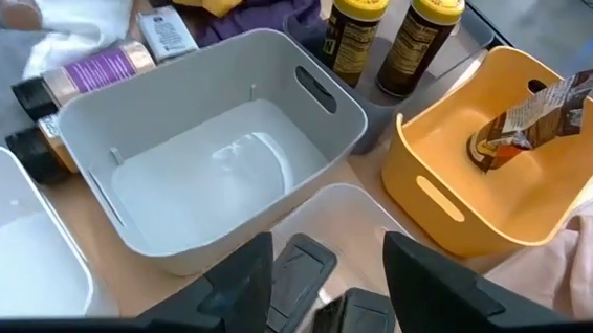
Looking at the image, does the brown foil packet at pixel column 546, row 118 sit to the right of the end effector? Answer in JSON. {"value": true}
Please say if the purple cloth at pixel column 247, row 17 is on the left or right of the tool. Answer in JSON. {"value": "left"}
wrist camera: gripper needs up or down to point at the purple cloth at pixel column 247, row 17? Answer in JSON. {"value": "up"}
